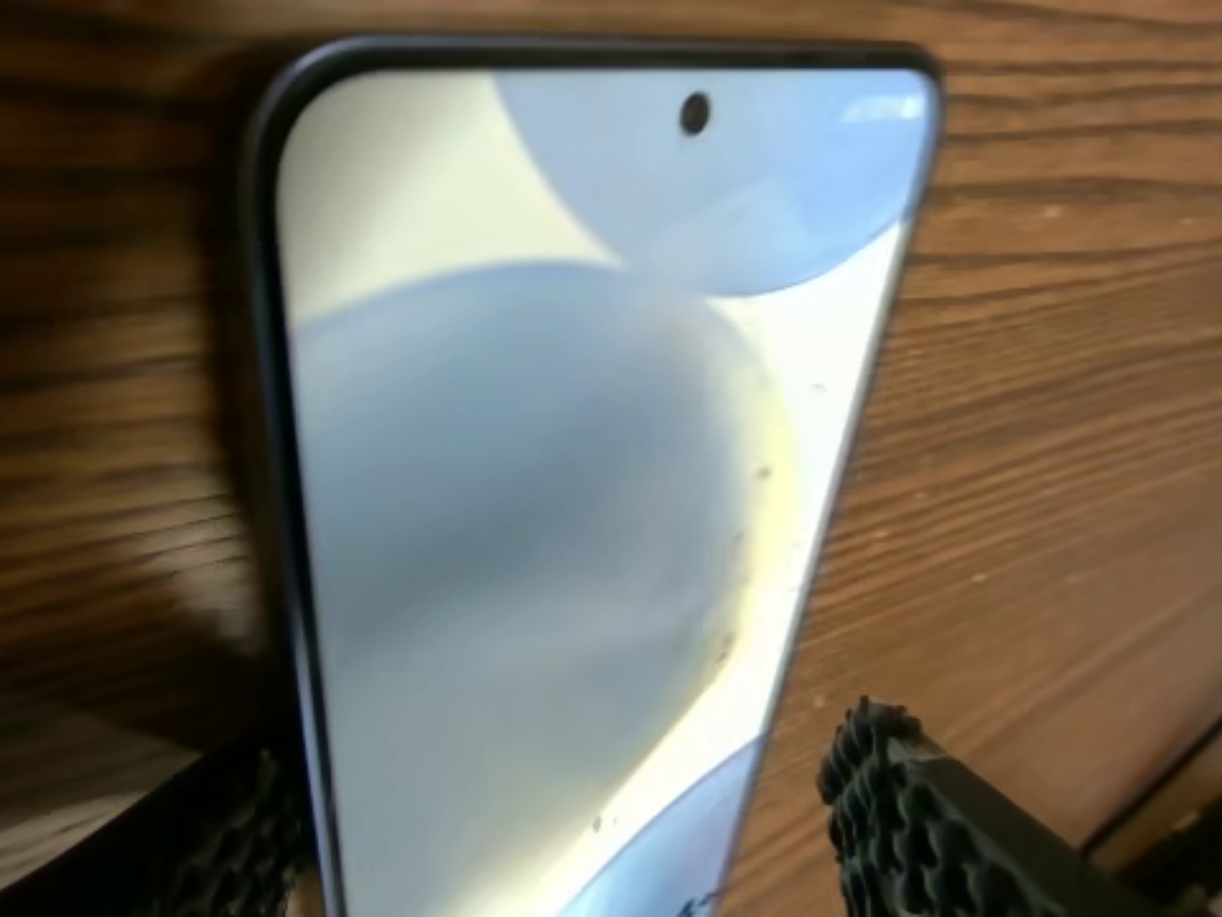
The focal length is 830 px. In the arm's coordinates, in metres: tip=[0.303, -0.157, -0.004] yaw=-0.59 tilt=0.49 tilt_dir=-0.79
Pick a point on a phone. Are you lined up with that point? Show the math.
Phone: pixel (576, 227)
Spot straight below the gripper: (510, 715)
Error right in the image ≈ 0.007 m
Error up in the image ≈ 0.058 m
Image right, in the arm's axes = (cos(yaw), sin(yaw)) = (cos(-0.59), sin(-0.59)) = (0.831, -0.556)
Image up, in the arm's axes = (-sin(yaw), cos(yaw)) = (0.556, 0.831)
Move = error right * image right + error up * image up = 0.007 * (0.831, -0.556) + 0.058 * (0.556, 0.831) = (0.038, 0.044) m
Goal = tip + move = (0.303, -0.157) + (0.038, 0.044) = (0.341, -0.113) m
Distance to move = sqrt(0.038^2 + 0.044^2) = 0.058 m
Lined up (within 0.02 m)? 0.058 >= 0.02, so no
